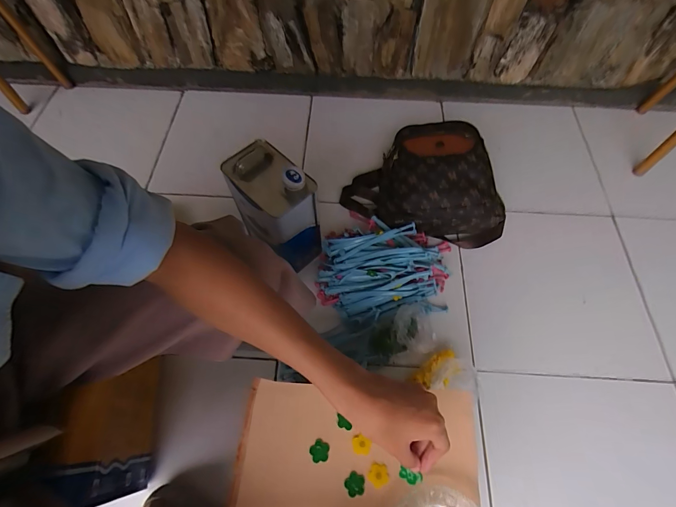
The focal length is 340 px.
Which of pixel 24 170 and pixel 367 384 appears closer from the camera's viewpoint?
pixel 24 170

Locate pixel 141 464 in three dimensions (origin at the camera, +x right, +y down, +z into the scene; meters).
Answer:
(-0.319, 0.344, 0.557)

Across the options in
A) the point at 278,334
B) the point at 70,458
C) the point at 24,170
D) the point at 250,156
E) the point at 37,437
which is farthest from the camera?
the point at 250,156

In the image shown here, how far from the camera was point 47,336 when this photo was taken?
0.347 m

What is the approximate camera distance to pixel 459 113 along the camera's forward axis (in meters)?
1.052

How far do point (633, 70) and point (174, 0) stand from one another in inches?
46.77

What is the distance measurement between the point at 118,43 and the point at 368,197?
785mm

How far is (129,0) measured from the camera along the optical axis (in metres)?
0.826

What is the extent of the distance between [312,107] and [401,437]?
972 mm

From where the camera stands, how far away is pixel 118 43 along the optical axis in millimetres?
912

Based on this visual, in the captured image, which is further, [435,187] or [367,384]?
[435,187]

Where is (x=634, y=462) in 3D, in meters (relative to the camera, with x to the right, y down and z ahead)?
(0.528, 0.373, 0.610)

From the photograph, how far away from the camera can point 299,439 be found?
41.9 cm

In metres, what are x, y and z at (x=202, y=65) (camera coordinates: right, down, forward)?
(-0.375, -0.523, 0.949)

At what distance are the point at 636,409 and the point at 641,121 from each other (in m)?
0.801

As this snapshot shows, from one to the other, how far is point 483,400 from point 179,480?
22.56 inches

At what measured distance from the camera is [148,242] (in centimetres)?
24.8

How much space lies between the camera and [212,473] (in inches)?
23.80

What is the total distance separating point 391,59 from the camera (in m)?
0.909

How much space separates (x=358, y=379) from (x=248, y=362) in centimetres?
45.5

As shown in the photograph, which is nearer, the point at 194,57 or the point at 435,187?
the point at 435,187

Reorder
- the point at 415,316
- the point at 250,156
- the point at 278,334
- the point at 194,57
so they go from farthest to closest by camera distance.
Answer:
the point at 194,57 > the point at 415,316 > the point at 250,156 > the point at 278,334

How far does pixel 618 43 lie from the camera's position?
862 millimetres
